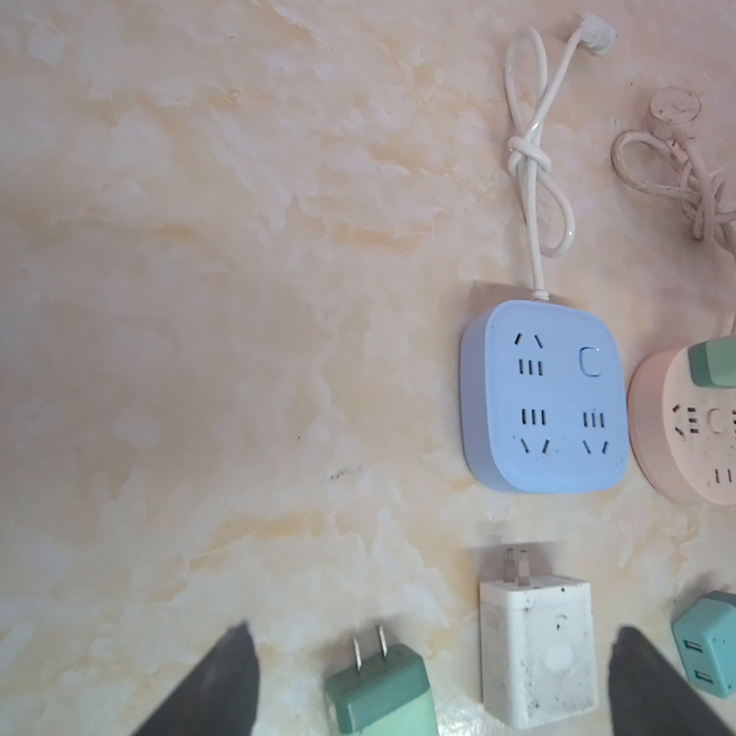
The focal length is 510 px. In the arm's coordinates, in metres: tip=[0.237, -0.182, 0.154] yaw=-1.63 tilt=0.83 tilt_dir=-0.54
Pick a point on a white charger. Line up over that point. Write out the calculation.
White charger: pixel (537, 649)
Where the gripper would land: (269, 574)
Offset right in the picture ≈ 0.120 m
Offset up in the picture ≈ -0.035 m
Picture right, in the arm's axes = (cos(yaw), sin(yaw)) = (cos(-1.63), sin(-1.63)) = (-0.059, -0.998)
Picture up, in the arm's axes = (-sin(yaw), cos(yaw)) = (0.998, -0.059)
Move = offset right × picture right + offset up × picture up = 0.120 × (-0.059, -0.998) + (-0.035) × (0.998, -0.059) = (-0.042, -0.118) m
New position = tip + move = (0.237, -0.182) + (-0.042, -0.118) = (0.195, -0.300) m
Distance to move = √((-0.042)² + (-0.118)²) = 0.125 m
Lined up before moving (within 0.02 m)? 0.125 ≥ 0.02, so no
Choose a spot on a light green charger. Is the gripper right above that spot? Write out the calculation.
Light green charger: pixel (386, 731)
Where the gripper would land: (269, 574)
Offset right in the picture ≈ 0.046 m
Offset up in the picture ≈ -0.057 m
Picture right, in the arm's axes = (cos(yaw), sin(yaw)) = (cos(-1.63), sin(-1.63)) = (-0.059, -0.998)
Picture up, in the arm's axes = (-sin(yaw), cos(yaw)) = (0.998, -0.059)
Move = offset right × picture right + offset up × picture up = 0.046 × (-0.059, -0.998) + (-0.057) × (0.998, -0.059) = (-0.060, -0.043) m
New position = tip + move = (0.237, -0.182) + (-0.060, -0.043) = (0.177, -0.225) m
Distance to move = √((-0.060)² + (-0.043)²) = 0.074 m
Lined up (within 0.02 m)? 0.074 ≥ 0.02, so no
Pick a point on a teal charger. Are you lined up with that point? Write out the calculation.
Teal charger: pixel (717, 645)
Where the gripper would land: (269, 574)
Offset right in the picture ≈ 0.258 m
Offset up in the picture ≈ -0.050 m
Picture right, in the arm's axes = (cos(yaw), sin(yaw)) = (cos(-1.63), sin(-1.63)) = (-0.059, -0.998)
Picture up, in the arm's axes = (-sin(yaw), cos(yaw)) = (0.998, -0.059)
Move = offset right × picture right + offset up × picture up = 0.258 × (-0.059, -0.998) + (-0.050) × (0.998, -0.059) = (-0.065, -0.255) m
New position = tip + move = (0.237, -0.182) + (-0.065, -0.255) = (0.172, -0.437) m
Distance to move = √((-0.065)² + (-0.255)²) = 0.263 m
Lined up (within 0.02 m)? 0.263 ≥ 0.02, so no
